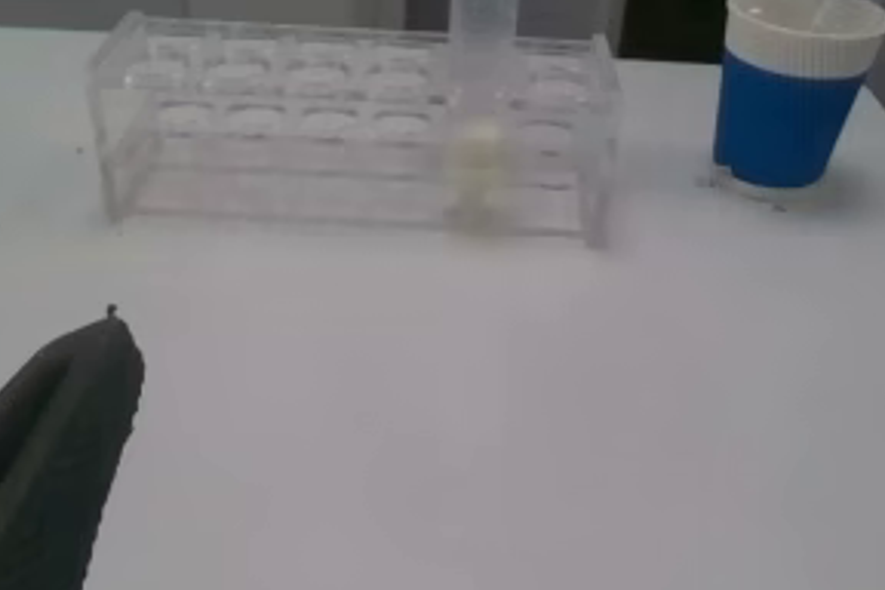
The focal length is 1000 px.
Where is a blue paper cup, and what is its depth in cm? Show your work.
Position in the image: (800, 56)
Edge pixels: (724, 81), (855, 94)
Size in pixels = sqrt((855 - 724)^2 + (94 - 81)^2) = 132 px
Real size ≈ 6.3 cm
Depth = focal length * real size / size in pixels = 1000 * 6.3 / 132 = 47.7 cm
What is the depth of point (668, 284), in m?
0.45
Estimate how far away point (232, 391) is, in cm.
38.1
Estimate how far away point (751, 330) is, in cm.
42.6
